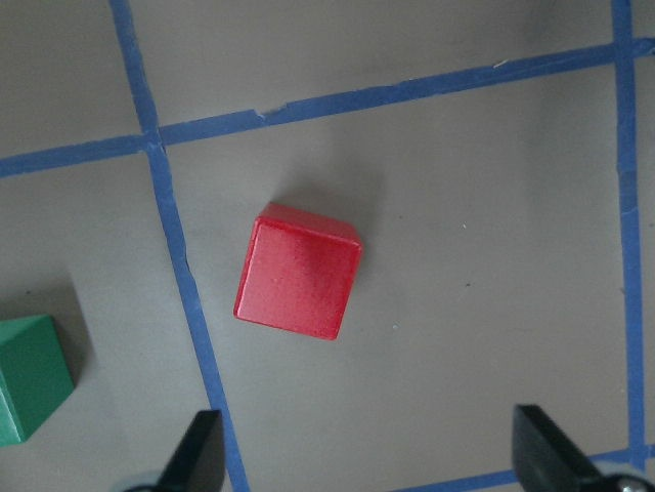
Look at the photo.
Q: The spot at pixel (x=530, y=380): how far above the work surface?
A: 0 millimetres
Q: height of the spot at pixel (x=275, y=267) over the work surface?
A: 48 millimetres
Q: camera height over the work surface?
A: 250 millimetres
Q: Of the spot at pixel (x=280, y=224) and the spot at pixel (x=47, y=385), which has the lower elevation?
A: the spot at pixel (x=47, y=385)
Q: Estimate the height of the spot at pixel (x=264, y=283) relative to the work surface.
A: 48 millimetres
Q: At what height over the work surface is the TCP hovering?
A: 107 millimetres
